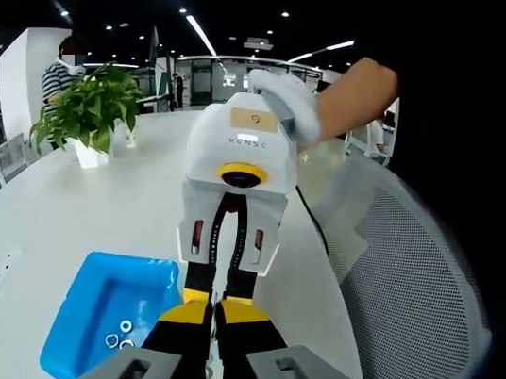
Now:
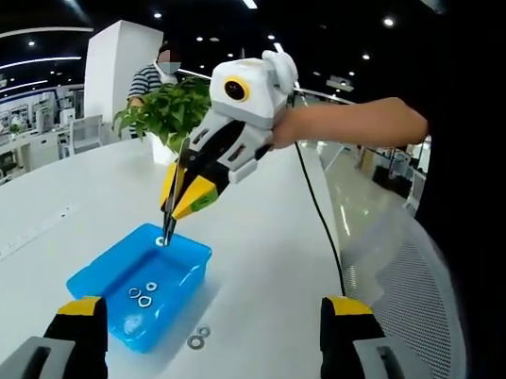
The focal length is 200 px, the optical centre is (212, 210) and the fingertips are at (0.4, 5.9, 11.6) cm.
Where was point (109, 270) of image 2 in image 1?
[76, 321]
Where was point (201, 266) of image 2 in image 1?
[173, 283]
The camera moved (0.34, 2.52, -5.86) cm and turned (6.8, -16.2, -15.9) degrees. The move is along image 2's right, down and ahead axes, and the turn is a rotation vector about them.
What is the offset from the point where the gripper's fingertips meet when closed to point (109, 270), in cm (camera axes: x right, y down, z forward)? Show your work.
Match in image 1: (76, 321)
Lens distortion: too large to triangulate
Depth by eye ≈ 24.5 cm
Right of the camera ≈ -14.4 cm
Down from the camera ≈ 8.3 cm
Offset = (right, down, depth) - fingertips = (-14.4, 8.3, 24.5) - (0.4, 5.9, 11.6) = (-14.8, 2.4, 12.9) cm
Would closing now pinch that exact spot? no
